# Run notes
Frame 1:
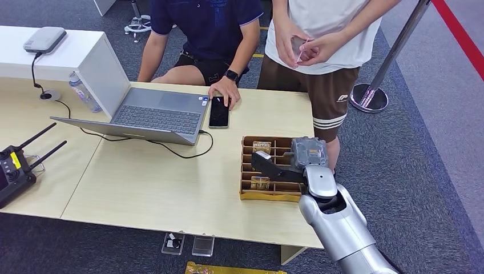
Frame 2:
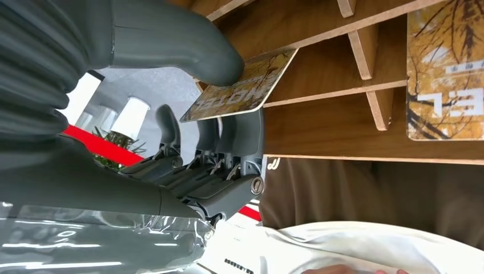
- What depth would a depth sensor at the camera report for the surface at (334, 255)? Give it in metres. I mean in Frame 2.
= 0.319
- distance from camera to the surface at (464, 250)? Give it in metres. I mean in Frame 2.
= 0.273
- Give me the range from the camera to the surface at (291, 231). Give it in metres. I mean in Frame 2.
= 0.340
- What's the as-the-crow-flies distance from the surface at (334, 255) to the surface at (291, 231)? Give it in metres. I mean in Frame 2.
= 0.060
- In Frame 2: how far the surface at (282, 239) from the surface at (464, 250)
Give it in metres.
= 0.205
